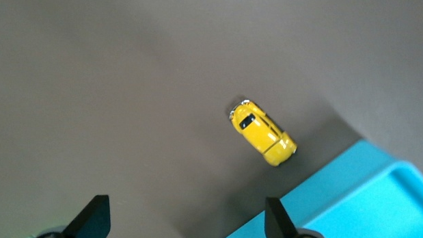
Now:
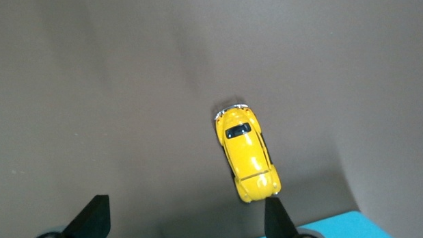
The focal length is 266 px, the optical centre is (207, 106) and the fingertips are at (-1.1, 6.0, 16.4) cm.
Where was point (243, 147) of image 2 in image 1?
[256, 131]
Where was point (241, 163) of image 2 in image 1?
[260, 141]
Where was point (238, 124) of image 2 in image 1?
[246, 116]
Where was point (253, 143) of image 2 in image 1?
[261, 125]
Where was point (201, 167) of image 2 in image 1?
[235, 153]
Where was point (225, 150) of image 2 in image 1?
[245, 137]
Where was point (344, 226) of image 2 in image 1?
[354, 157]
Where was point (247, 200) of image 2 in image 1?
[275, 164]
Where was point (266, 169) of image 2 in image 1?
[279, 138]
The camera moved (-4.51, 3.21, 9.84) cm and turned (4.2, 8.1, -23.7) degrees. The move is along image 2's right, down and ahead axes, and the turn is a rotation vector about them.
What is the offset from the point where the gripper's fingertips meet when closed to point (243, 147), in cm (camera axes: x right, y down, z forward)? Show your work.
Match in image 1: (256, 131)
Lens distortion: small
Corrected for the turn = (256, 131) rotated by (-4.2, -8.1, 23.7) degrees = (201, 160)
Disparity in x = 201 - 243 = -42 px
Pixels from centre = 201 - 207 = -6 px
Depth = (focal length × move right - pixels from centre × move ahead) / disparity = (266 × (-4.51) - (-6) × 9.84) / (-42) = (-1199.66 - (-59.04)) / (-42) = -1140.62 / (-42) = 27.2 cm
Right of the camera = (x - centre x) × depth / focal length = (243 - 207) × 27.2 / 266 = 3.7 cm
Down from the camera = (y - centre y) × depth / focal length = (147 - 106) × 27.2 / 266 = 4.2 cm
Offset = (right, down, depth) - fingertips = (3.7, 4.2, 27.2) - (-1.1, 6.0, 16.4) = (4.8, -1.8, 10.8) cm
Is that point where the fingertips would close? no
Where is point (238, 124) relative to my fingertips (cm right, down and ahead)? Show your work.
Match in image 1: (246, 116)
Lens distortion: small
Corrected for the turn = (246, 116) rotated by (-4.2, -8.1, 23.7) degrees = (198, 142)
Disparity in x = 198 - 238 = -40 px
Pixels from centre = 198 - 207 = -9 px
Depth = (focal length × move right - pixels from centre × move ahead) / disparity = (266 × (-4.51) - (-9) × 9.84) / (-40) = (-1199.66 - (-88.56)) / (-40) = -1111.1 / (-40) = 27.8 cm
Right of the camera = (x - centre x) × depth / focal length = (238 - 207) × 27.8 / 266 = 3.2 cm
Down from the camera = (y - centre y) × depth / focal length = (124 - 106) × 27.8 / 266 = 1.9 cm
Offset = (right, down, depth) - fingertips = (3.2, 1.9, 27.8) - (-1.1, 6.0, 16.4) = (4.3, -4.1, 11.4) cm
Is that point where the fingertips would close? no
